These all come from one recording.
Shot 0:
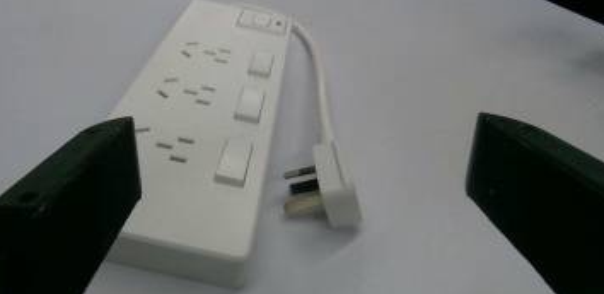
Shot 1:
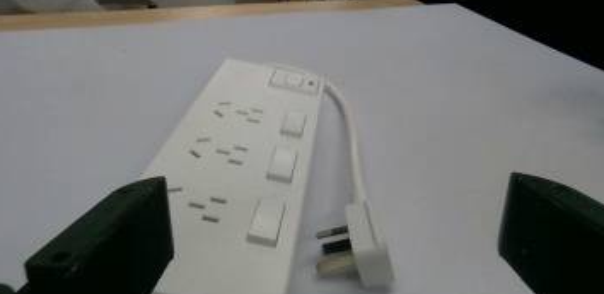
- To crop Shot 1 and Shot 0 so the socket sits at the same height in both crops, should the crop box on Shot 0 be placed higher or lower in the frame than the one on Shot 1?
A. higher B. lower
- A. higher
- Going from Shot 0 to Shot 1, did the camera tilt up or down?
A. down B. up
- B. up
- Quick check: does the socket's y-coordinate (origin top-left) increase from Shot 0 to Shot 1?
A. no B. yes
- B. yes
